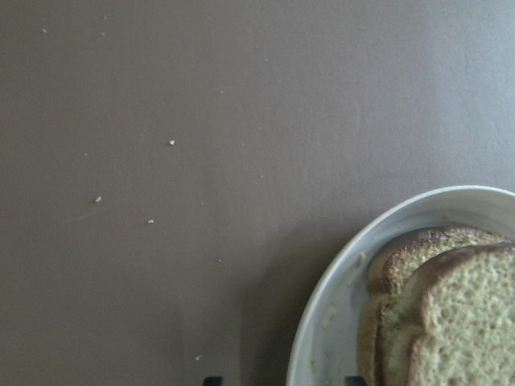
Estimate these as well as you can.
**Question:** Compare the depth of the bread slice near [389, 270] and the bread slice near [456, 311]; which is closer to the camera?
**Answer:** Closer: the bread slice near [456, 311]

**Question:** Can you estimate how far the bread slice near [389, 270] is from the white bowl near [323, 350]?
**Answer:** About 5 cm.

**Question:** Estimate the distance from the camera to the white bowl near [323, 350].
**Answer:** About 18 cm.

